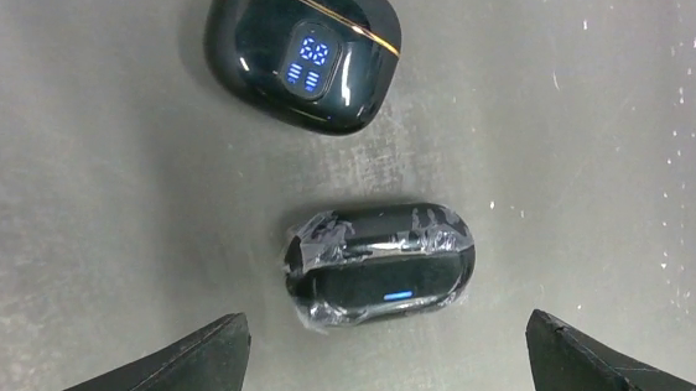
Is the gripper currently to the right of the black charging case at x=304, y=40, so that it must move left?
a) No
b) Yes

b)

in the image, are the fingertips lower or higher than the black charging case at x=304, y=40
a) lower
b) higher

a)

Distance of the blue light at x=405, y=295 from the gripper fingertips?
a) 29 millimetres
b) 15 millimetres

b)

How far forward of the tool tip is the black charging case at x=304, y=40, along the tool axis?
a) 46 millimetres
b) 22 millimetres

a)

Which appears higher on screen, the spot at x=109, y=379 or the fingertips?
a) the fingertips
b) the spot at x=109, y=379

a)

